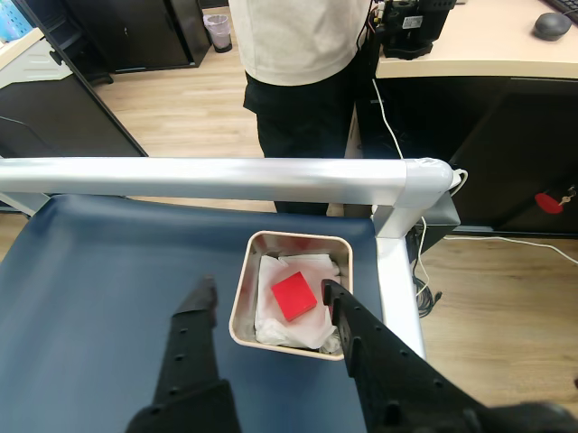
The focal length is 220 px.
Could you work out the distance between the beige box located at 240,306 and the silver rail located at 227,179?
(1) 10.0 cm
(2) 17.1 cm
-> 1
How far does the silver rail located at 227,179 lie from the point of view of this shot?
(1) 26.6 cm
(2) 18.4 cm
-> 2
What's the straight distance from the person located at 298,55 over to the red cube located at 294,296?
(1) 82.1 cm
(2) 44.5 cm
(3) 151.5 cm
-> 2
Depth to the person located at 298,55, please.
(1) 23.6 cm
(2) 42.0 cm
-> 2
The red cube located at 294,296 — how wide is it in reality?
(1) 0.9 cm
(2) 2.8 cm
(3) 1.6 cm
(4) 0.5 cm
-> 2
